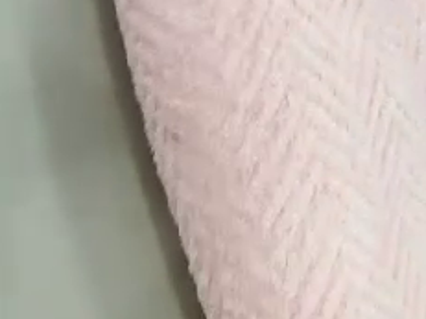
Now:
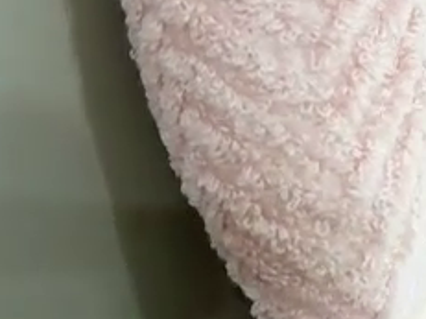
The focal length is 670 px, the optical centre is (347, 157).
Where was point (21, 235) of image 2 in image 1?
[111, 154]
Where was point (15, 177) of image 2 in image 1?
[109, 124]
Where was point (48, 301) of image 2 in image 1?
[125, 193]
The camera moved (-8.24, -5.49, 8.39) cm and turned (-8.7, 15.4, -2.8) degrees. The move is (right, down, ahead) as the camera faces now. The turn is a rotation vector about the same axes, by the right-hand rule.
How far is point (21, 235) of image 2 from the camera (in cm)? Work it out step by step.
In image 1: (111, 154)
Lens distortion: too large to triangulate
Depth ~ 11.7 cm
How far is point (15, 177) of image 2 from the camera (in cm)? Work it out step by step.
In image 1: (109, 124)
Lens distortion: too large to triangulate
Depth ~ 11.5 cm
